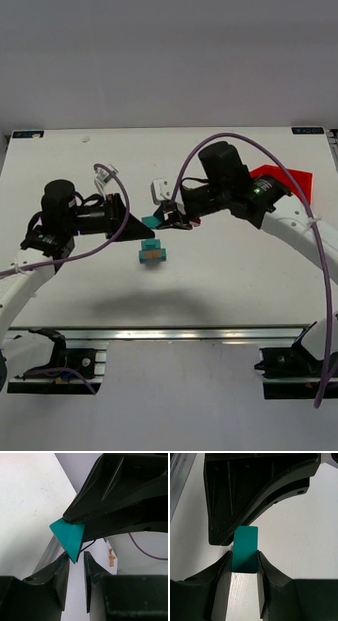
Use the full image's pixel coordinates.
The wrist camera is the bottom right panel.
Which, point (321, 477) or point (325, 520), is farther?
point (321, 477)

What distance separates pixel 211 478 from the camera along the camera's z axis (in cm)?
13.1

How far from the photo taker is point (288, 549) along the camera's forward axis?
0.465 metres

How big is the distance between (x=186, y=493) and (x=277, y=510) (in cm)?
29.3

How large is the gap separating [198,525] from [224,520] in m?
0.285

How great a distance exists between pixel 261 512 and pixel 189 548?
0.912 ft

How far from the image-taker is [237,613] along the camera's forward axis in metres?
0.370

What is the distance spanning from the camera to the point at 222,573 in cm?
8.9

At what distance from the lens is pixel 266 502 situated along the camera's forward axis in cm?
15.8

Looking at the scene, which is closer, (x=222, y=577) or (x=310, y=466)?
(x=222, y=577)

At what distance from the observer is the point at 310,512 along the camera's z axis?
0.530 metres

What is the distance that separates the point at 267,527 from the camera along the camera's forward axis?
0.455 meters

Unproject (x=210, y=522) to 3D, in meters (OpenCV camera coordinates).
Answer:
(-0.042, -0.015, 0.133)

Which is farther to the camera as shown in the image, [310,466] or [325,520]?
[325,520]

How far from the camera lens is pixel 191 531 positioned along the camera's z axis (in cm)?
37.5

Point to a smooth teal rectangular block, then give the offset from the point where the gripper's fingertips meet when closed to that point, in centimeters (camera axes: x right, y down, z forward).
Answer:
[245, 540], offset (0.1, -1.5, -0.6)

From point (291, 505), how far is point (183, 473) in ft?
1.215

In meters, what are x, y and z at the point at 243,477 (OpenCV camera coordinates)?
(-0.009, -0.056, 0.128)
